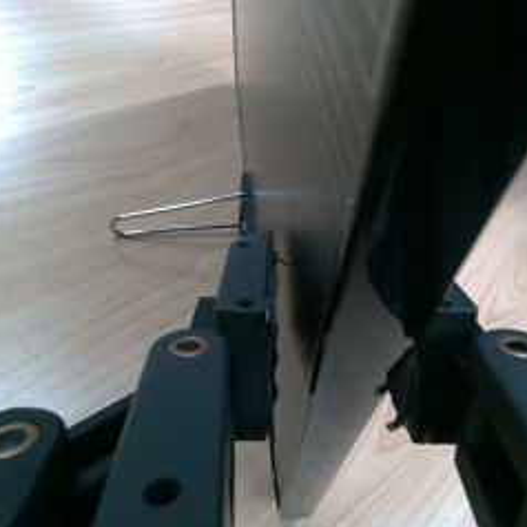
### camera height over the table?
0.204 m.

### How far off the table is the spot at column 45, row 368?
0.000 m.

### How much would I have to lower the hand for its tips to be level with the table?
0.119 m.

